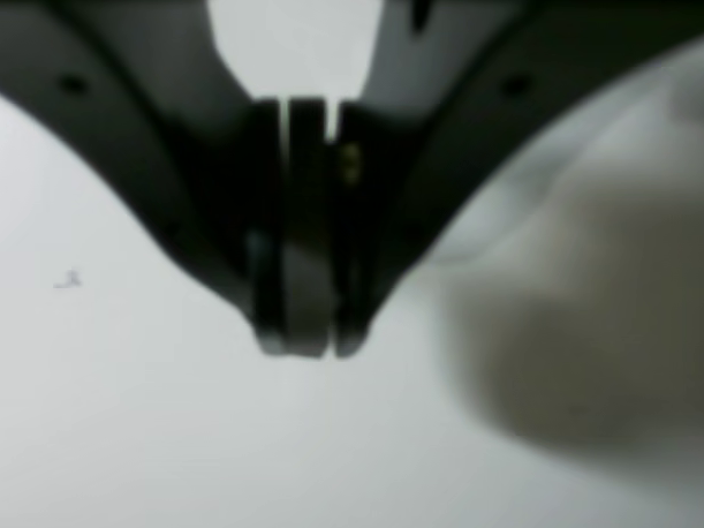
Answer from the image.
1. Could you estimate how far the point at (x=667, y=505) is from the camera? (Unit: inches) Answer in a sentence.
Looking through the camera, the point at (x=667, y=505) is about 7.3in away.
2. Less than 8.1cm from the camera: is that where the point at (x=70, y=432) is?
No
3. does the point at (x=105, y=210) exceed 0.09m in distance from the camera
Yes
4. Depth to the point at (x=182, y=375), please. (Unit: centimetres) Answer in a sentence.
From the lens, the point at (x=182, y=375) is about 16.6cm away.
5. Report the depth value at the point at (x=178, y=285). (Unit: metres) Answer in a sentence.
The distance between the lens and the point at (x=178, y=285) is 0.166m.
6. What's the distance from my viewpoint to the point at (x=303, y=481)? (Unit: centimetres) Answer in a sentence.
The point at (x=303, y=481) has a depth from the camera of 17.1cm.
